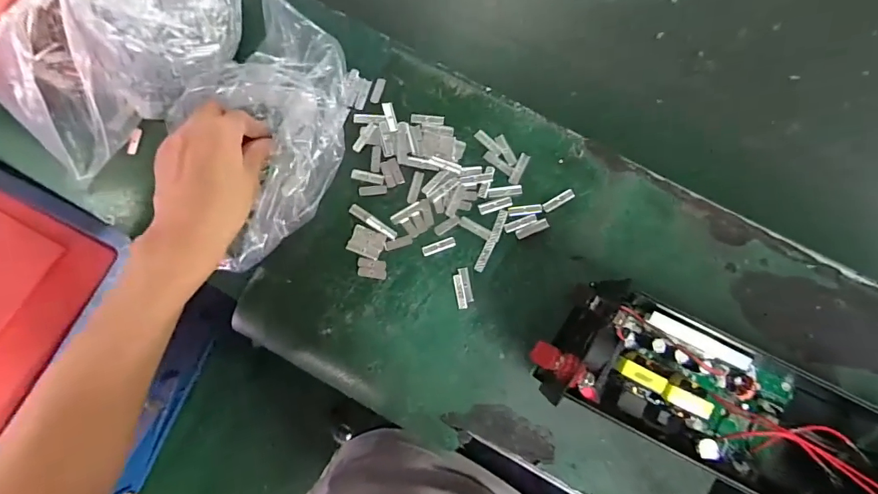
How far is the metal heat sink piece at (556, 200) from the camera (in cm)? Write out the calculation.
Endpoints: (543, 210), (573, 192)
Physical size: about 3.3 cm
Size in the image = sqrt((573 - 543)^2 + (210 - 192)^2) = 35 px
Focal length: about 450 px
Distance = focal length * physical size / size in the image = 450 * 3.3 / 35 = 42.4 cm
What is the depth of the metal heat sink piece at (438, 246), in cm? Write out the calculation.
Endpoints: (422, 252), (455, 241)
Physical size: about 3.2 cm
Size in the image = sqrt((455 - 422)^2 + (252 - 241)^2) = 35 px
Distance = focal length * physical size / size in the image = 450 * 3.2 / 35 = 41.1 cm
